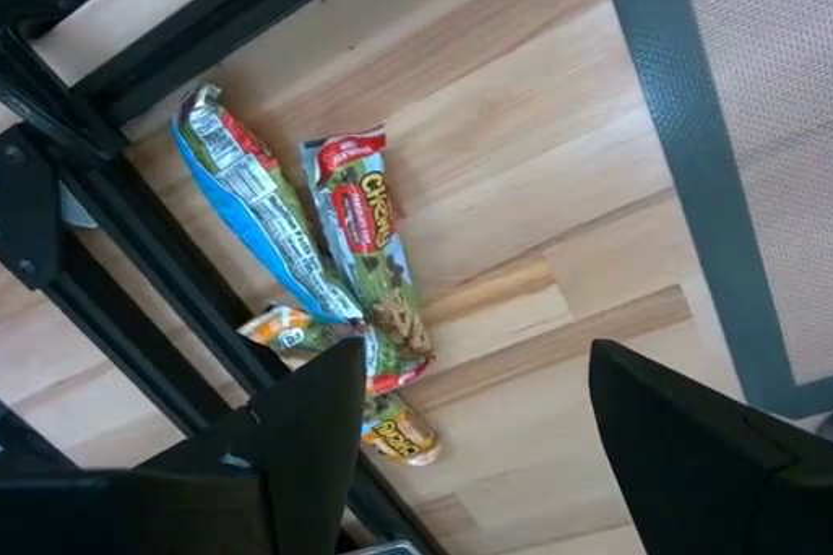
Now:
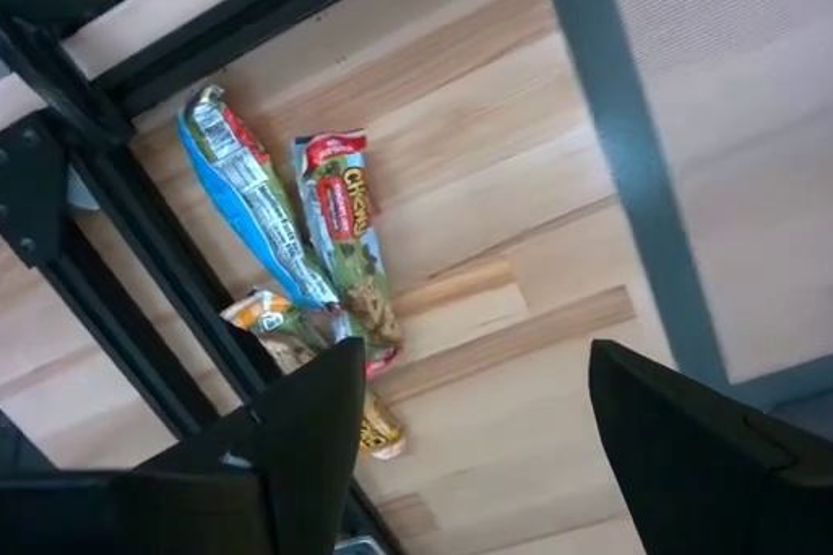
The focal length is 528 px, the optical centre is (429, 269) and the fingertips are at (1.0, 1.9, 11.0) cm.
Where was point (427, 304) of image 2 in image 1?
[460, 310]
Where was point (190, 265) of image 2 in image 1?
[200, 278]
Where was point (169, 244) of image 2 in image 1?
[175, 258]
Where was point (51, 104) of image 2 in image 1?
[26, 119]
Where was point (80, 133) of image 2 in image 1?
[64, 148]
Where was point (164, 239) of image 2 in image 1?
[169, 253]
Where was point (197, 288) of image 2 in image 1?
[208, 302]
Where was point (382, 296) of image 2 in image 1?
[410, 307]
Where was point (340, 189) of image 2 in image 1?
[358, 198]
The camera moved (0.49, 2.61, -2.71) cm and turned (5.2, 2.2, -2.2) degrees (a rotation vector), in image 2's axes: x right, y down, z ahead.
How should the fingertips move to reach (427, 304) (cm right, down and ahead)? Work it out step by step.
Same point in image 1: (460, 310)
Lens distortion: small
With the camera's turn undone = (460, 310) rotated by (-5.2, -2.2, 2.2) degrees = (437, 359)
Parallax in y = 359 - 304 = 55 px
Pixels from centre = 359 - 269 = 90 px
Depth = (focal length * move down - pixels from centre * move ahead) / parallax = (528 * 2.61 - 90 * (-2.71)) / 55 = (1378.08 - (-243.9)) / 55 = 1621.98 / 55 = 29.5 cm
Right of the camera = (x - centre x) * depth / focal length = (427 - 429) * 29.5 / 528 = -0.1 cm
Down from the camera = (y - centre y) * depth / focal length = (304 - 269) * 29.5 / 528 = 2.0 cm
From the fingertips = (right, down, depth) - fingertips = (-0.1, 2.0, 29.5) - (1.0, 1.9, 11.0) = (-1.1, 0.1, 18.5) cm
Between the fingers? no
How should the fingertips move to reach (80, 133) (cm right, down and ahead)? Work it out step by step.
Same point in image 1: (64, 148)
Lens distortion: small
With the camera's turn undone = (64, 148) rotated by (-5.2, -2.2, 2.2) degrees = (44, 181)
Parallax in y = 181 - 133 = 48 px
Pixels from centre = 181 - 269 = -88 px
Depth = (focal length * move down - pixels from centre * move ahead) / parallax = (528 * 2.61 - (-88) * (-2.71)) / 48 = (1378.08 - 238.48) / 48 = 1139.6 / 48 = 23.7 cm
Right of the camera ≈ -15.9 cm
Down from the camera ≈ -6.2 cm
From the fingertips = (right, down, depth) - fingertips = (-15.9, -6.2, 23.7) - (1.0, 1.9, 11.0) = (-16.9, -8.1, 12.7) cm
Between the fingers? no
